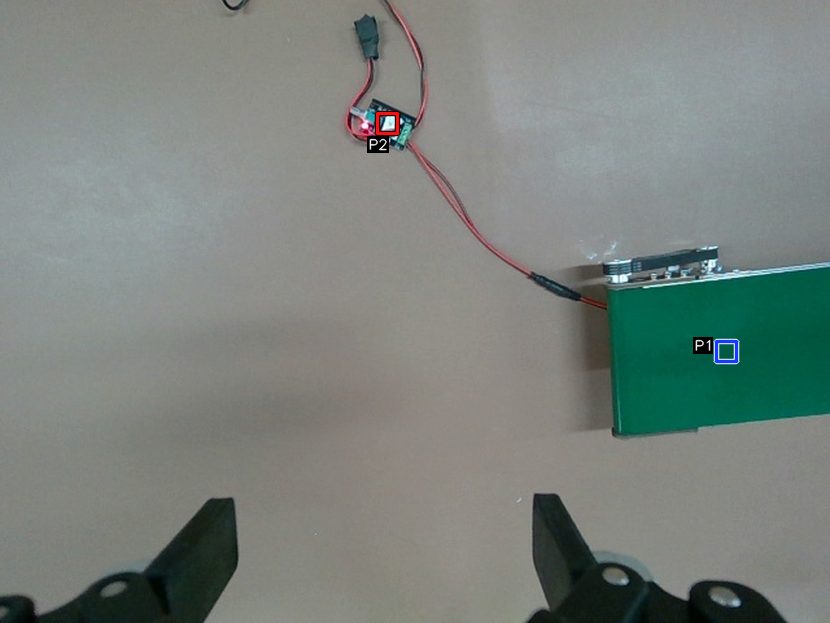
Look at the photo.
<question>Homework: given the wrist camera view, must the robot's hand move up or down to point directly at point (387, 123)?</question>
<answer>up</answer>
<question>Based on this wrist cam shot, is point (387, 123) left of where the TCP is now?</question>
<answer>yes</answer>
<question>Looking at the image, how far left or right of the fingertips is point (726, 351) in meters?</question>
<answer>right by 0.308 m</answer>
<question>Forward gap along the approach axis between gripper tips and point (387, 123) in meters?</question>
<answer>0.365 m</answer>
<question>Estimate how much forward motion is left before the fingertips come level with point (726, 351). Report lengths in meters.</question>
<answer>0.321 m</answer>
